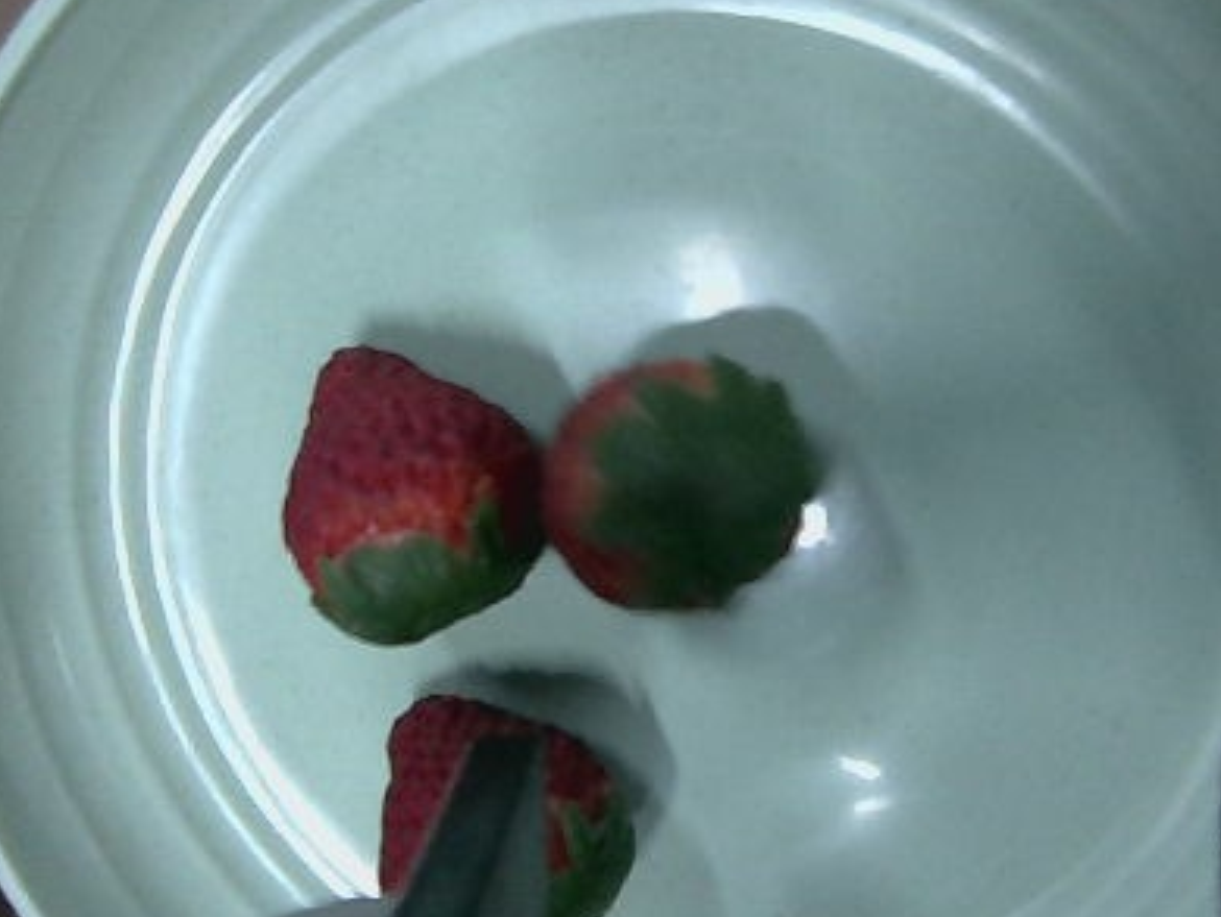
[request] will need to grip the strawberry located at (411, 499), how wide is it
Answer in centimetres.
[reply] Around 3.3 cm across.
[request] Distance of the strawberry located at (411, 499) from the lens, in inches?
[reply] That's 7.3 in.
